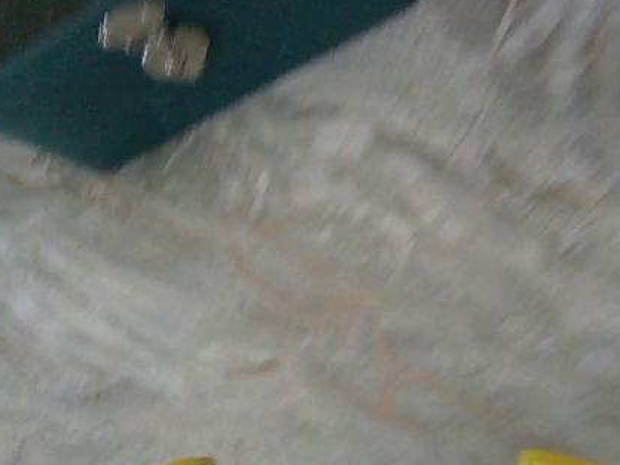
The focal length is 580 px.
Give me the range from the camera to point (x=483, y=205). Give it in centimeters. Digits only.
18.9
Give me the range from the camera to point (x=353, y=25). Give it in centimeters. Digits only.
21.7
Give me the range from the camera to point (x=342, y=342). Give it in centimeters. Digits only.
20.2
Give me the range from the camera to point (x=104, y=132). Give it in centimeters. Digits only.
24.1
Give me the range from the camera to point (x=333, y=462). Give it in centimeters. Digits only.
19.4
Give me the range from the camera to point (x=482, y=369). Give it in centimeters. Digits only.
17.8
